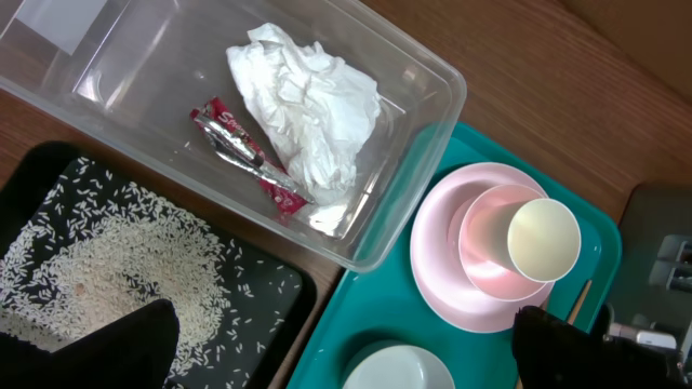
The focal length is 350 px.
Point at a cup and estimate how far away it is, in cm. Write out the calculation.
Position in the image: (524, 236)
Opposite edges: (507, 268), (539, 199)
Size in pixels = sqrt((539 - 507)**2 + (268 - 199)**2) = 76 px
Physical size ~ 6.9 cm
Depth = focal length * physical size / size in pixels = 350 * 6.9 / 76 = 31.8 cm
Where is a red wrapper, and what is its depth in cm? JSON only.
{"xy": [289, 201], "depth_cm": 34.3}
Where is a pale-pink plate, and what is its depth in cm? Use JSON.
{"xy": [479, 313], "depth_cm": 39.5}
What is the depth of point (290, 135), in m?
0.319
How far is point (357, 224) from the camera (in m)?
0.375
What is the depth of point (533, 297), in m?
0.414
